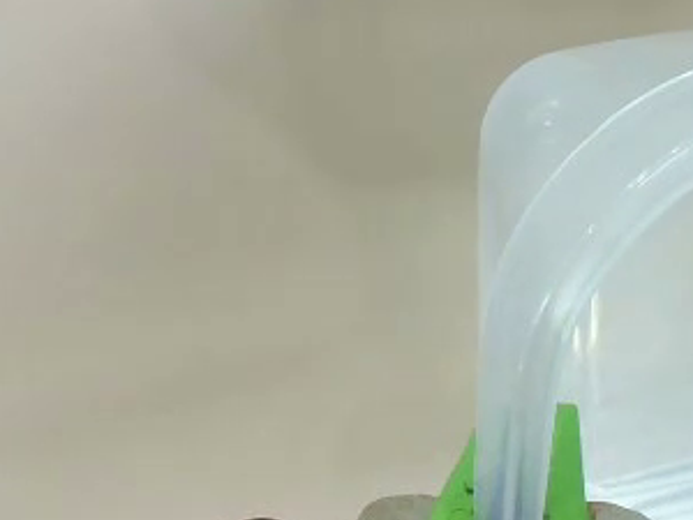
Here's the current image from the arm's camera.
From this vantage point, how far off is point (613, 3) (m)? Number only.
0.31
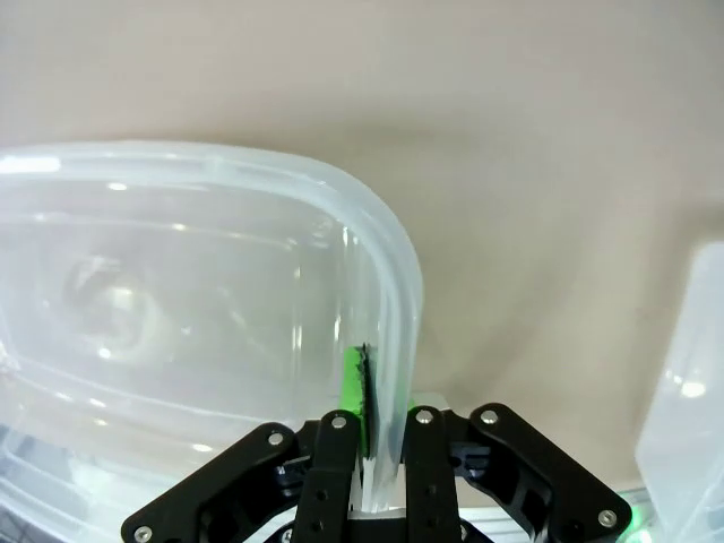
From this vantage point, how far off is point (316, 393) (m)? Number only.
0.22
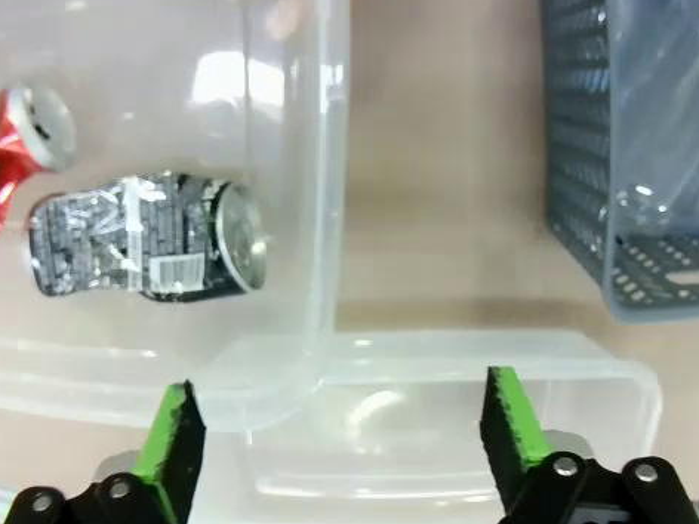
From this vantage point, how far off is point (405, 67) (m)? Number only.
0.34
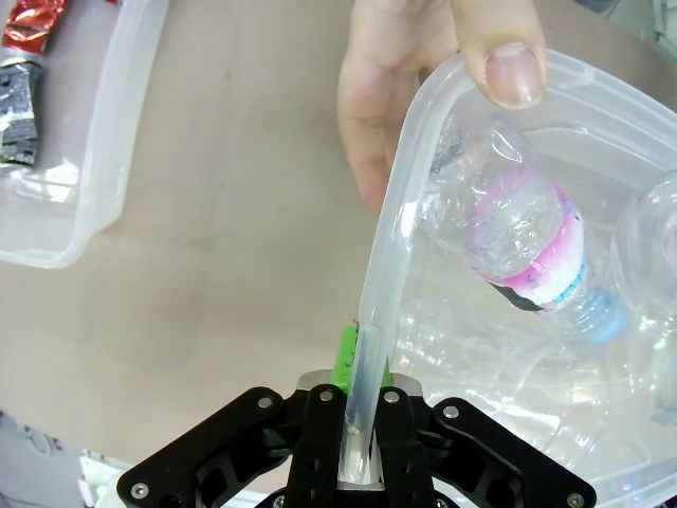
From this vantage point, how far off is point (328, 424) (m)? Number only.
0.09
